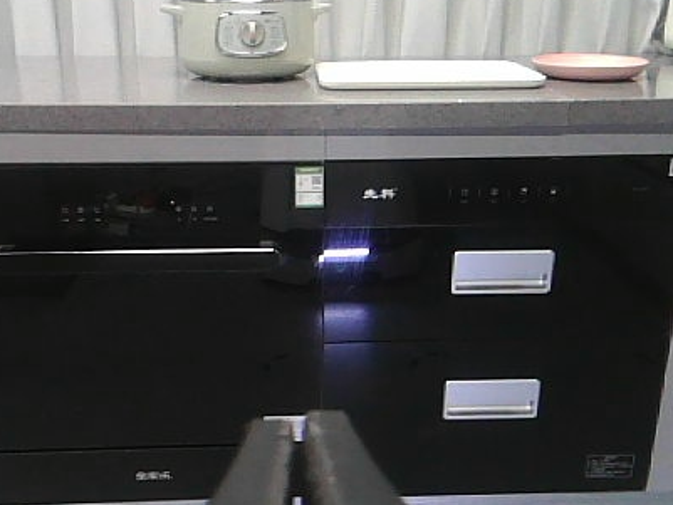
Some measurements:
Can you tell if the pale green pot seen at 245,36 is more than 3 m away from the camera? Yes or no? no
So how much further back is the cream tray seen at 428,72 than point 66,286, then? ~0.22 m
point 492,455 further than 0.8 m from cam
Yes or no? yes
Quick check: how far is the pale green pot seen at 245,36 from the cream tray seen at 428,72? ~0.35 m
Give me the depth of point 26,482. ~1.43 m
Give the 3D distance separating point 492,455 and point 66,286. ~0.80 m
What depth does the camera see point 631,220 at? ~1.37 m
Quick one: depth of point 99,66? ~1.64 m
